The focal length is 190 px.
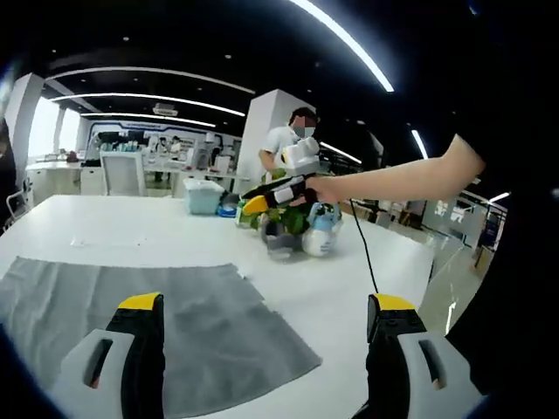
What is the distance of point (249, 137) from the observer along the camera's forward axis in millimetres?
3717

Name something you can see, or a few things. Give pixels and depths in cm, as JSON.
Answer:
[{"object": "white jug", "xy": [320, 235], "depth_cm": 61.4}, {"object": "white table", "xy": [350, 288], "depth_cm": 45.6}, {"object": "grey towel", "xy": [175, 314], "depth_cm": 25.9}, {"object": "blue lid", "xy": [227, 211], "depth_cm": 86.9}]

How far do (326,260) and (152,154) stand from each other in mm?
3377

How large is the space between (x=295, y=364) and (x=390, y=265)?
2.063 feet

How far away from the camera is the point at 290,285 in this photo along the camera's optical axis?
43.4 cm

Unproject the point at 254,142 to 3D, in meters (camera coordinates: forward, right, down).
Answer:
(3.526, -0.348, -1.400)

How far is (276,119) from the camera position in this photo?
10.373 feet

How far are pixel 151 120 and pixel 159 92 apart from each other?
1.688m

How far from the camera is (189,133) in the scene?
17.793 feet

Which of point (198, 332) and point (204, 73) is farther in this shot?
point (204, 73)

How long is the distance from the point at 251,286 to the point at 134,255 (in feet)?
1.043

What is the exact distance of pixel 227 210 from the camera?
0.871 meters

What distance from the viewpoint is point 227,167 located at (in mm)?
3273

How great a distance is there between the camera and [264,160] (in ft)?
5.326

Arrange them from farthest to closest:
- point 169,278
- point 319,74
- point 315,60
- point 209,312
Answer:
point 319,74 > point 315,60 > point 169,278 > point 209,312

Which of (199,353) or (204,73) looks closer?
(199,353)

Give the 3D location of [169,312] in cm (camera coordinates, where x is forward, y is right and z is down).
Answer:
(25.9, -18.4, 17.8)

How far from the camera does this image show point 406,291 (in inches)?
17.51
